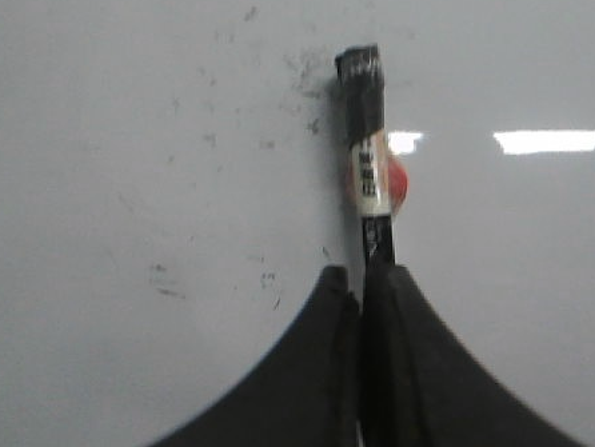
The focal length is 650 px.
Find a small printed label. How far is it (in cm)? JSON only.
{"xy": [368, 159], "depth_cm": 29.7}
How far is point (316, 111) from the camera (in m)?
0.32
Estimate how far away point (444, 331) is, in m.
0.10
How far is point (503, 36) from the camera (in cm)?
32.7
